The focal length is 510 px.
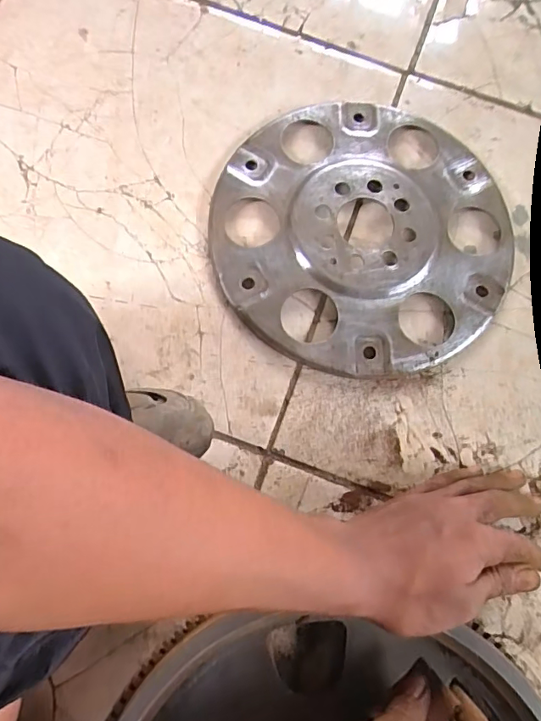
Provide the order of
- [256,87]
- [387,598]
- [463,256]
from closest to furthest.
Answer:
[387,598], [463,256], [256,87]

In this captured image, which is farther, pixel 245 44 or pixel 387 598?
pixel 245 44

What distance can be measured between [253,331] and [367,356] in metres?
0.096

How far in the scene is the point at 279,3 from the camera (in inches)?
19.67

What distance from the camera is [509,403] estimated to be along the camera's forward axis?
41.4cm

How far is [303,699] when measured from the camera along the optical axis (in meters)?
0.334

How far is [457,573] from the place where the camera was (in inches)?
11.70

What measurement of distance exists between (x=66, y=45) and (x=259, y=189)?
24.4cm

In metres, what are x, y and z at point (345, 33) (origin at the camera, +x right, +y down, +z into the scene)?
(0.074, -0.321, 0.497)

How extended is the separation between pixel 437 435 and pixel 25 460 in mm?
332

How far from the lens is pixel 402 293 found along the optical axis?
42.3 cm

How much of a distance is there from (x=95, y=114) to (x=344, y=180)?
241 mm

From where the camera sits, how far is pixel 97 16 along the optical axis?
0.493 metres

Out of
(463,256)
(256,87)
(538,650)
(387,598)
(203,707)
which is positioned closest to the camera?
(387,598)

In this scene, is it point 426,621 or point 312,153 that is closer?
point 426,621

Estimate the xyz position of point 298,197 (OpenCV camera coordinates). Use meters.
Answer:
(0.024, -0.142, 0.441)

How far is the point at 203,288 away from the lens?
0.430 metres

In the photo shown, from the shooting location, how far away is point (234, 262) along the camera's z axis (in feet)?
1.412

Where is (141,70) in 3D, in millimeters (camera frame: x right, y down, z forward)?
(-124, -278, 486)

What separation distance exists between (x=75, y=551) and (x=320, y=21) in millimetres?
542

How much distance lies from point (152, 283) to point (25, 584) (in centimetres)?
30.6

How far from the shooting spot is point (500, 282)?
0.433m
